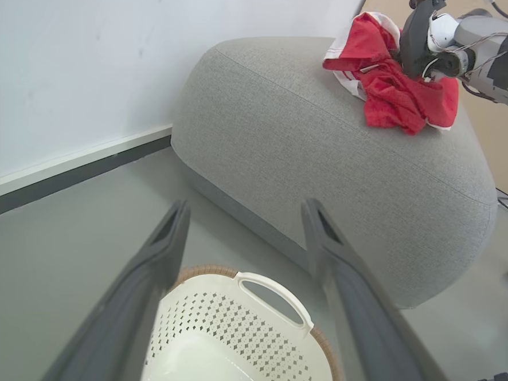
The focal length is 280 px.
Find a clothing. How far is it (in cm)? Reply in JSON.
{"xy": [410, 104], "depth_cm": 37.4}
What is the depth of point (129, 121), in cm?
57.5
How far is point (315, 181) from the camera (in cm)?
42.2
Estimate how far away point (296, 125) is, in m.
0.415
